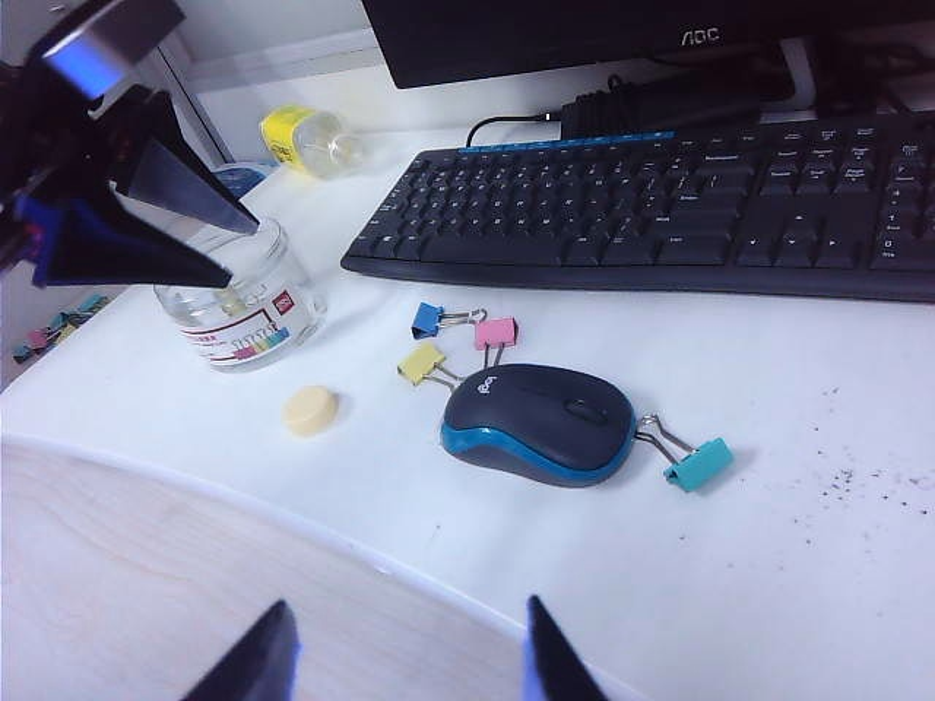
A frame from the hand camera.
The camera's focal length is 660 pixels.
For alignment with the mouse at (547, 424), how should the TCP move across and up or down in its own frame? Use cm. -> You'd move 3.8 cm right and 10.7 cm down.
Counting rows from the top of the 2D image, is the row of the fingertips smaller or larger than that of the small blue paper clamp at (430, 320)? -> The row number is larger for the fingertips.
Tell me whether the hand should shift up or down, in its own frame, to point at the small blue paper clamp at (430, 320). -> Shift down.
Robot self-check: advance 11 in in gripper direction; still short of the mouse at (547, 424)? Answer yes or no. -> no
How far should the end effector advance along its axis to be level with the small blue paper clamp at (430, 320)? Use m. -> About 0.320 m, forward only.
